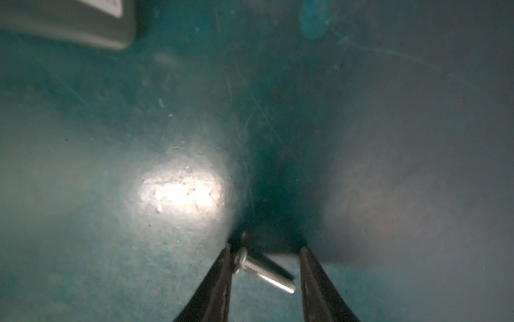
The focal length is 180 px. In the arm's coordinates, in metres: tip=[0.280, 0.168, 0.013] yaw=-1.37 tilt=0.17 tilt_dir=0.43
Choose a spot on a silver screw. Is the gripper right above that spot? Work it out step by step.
Silver screw: pixel (245, 263)
Spot straight below the gripper: (262, 254)
Error right in the picture ≈ -0.008 m
Error up in the picture ≈ -0.001 m
Picture right, in the arm's axes = (cos(yaw), sin(yaw)) = (cos(-1.37), sin(-1.37)) = (0.199, -0.980)
Picture up, in the arm's axes = (-sin(yaw), cos(yaw)) = (0.980, 0.199)
Move = error right * picture right + error up * picture up = -0.008 * (0.199, -0.980) + (-0.001) * (0.980, 0.199) = (-0.003, 0.008) m
Target = tip + move = (0.280, 0.168) + (-0.003, 0.008) = (0.277, 0.176) m
Distance to move = sqrt((-0.003)^2 + 0.008^2) = 0.009 m
Lined up (within 0.02 m)? 0.009 < 0.02, so yes
